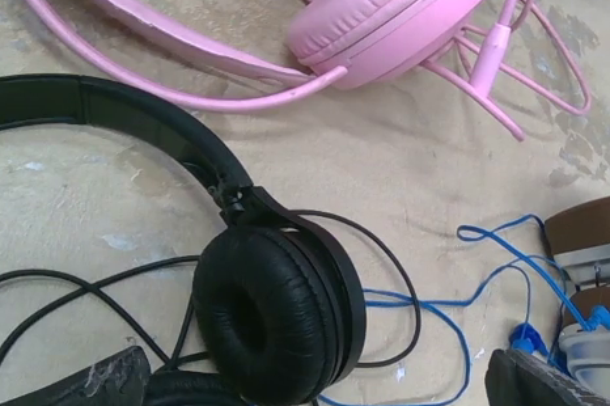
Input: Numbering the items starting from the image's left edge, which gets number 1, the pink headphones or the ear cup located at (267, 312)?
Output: the ear cup
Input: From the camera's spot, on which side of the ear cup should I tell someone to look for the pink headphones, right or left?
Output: right
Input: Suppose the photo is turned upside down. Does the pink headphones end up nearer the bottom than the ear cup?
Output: yes
